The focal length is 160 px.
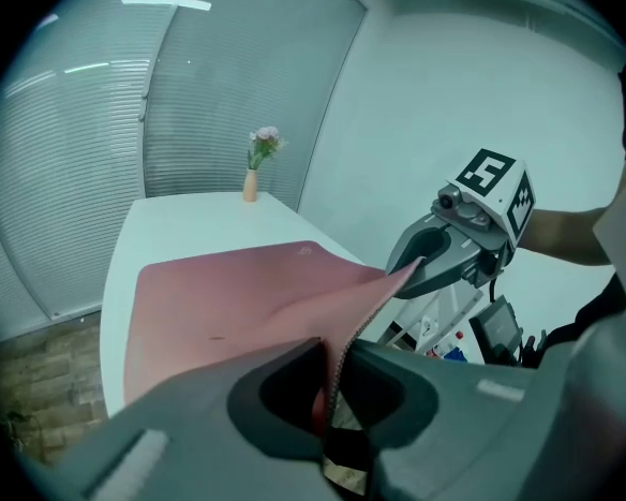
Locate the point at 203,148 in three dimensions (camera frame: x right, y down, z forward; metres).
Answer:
(-0.586, -0.539, 0.693)

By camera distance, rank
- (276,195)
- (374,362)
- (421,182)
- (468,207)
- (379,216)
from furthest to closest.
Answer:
(276,195), (379,216), (421,182), (468,207), (374,362)

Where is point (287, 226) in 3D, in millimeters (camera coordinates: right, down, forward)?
(-86, -80, 544)

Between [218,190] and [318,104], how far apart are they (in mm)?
905

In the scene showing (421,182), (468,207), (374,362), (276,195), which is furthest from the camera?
(276,195)

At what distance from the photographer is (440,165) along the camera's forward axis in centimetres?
72.9

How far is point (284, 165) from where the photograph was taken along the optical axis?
3.603 ft

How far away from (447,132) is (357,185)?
0.679m

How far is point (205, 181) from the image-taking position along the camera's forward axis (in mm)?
806

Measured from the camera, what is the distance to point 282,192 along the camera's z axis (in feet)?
4.050

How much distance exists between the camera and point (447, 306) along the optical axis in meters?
0.531

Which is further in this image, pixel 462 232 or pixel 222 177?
pixel 222 177

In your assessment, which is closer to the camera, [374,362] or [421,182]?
[374,362]

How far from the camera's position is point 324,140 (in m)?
1.162

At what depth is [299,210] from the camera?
4.781 ft

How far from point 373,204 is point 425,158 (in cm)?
44.3

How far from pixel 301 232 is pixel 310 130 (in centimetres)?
95.2

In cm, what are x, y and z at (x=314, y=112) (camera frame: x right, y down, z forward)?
(-0.3, -98.4, 95.1)

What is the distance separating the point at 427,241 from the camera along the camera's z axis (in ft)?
0.568

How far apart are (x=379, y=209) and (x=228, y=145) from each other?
1.008 metres

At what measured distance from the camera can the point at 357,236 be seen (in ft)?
3.812

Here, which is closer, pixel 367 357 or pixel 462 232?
pixel 367 357

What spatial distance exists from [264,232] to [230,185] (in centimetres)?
67.7
